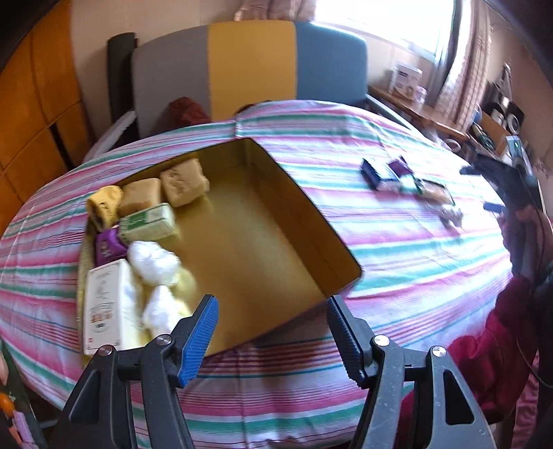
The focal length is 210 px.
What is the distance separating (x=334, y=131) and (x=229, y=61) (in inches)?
25.35

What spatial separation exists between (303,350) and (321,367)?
0.99 inches

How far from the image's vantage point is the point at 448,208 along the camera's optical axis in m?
0.297

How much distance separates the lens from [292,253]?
0.815ft

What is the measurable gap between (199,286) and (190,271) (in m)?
0.024

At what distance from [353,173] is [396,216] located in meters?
0.118

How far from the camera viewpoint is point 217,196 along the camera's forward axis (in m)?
0.307

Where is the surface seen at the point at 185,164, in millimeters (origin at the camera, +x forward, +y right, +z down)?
(289, -131, -116)

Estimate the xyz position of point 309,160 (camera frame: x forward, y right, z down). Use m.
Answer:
(0.378, 0.072, -0.151)

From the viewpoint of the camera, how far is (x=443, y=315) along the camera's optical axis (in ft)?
0.658

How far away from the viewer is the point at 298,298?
0.217 meters

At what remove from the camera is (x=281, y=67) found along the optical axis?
0.705m

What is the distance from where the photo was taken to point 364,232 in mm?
280

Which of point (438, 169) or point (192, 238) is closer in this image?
point (192, 238)

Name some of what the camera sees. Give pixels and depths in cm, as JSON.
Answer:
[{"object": "gold tin", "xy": [321, 225], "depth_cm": 21.8}]

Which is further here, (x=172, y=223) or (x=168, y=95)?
(x=168, y=95)

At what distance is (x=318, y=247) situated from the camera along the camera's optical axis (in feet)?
0.786

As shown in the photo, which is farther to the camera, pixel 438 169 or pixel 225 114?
pixel 225 114
